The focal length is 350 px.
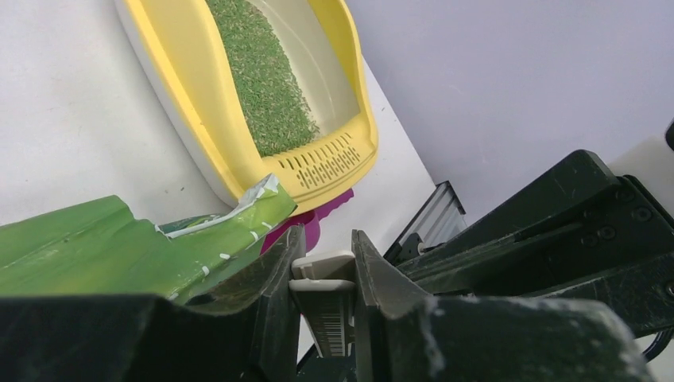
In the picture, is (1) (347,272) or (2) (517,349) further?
(1) (347,272)

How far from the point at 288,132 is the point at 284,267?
42.8 cm

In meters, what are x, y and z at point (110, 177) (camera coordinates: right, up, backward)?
(-0.236, 0.018, -0.349)

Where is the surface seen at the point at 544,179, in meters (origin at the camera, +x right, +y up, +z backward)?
(0.094, 0.007, -0.159)

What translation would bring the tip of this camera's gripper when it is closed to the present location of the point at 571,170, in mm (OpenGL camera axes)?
(108, 27, -3)

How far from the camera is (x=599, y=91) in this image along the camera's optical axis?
575 mm

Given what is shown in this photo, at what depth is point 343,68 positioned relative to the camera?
51.4cm

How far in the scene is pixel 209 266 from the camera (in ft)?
0.667

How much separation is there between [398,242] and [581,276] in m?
0.478

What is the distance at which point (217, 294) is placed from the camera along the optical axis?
0.078 metres

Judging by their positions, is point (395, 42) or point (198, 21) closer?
point (198, 21)

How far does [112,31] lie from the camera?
391 millimetres

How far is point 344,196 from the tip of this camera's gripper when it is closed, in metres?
0.391

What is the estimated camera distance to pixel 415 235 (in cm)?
66.6

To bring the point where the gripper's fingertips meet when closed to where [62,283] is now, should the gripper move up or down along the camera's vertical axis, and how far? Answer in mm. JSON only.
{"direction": "down", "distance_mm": 30}

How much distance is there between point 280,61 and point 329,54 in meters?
0.085

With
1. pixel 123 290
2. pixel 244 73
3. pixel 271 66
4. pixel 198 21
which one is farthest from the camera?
pixel 271 66

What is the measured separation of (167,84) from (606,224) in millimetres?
360

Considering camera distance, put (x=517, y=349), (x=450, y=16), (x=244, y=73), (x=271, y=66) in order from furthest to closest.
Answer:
(x=450, y=16) → (x=271, y=66) → (x=244, y=73) → (x=517, y=349)

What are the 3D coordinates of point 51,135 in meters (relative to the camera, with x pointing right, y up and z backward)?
(-0.277, 0.056, -0.325)

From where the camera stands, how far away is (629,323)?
128mm

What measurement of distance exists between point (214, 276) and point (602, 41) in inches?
26.25

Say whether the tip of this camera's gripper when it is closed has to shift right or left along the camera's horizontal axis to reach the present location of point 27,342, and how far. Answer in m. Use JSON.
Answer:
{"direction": "left", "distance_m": 0.024}

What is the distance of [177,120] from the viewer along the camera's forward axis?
0.376m

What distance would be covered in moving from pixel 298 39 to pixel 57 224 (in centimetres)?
46.1

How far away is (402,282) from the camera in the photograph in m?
0.085
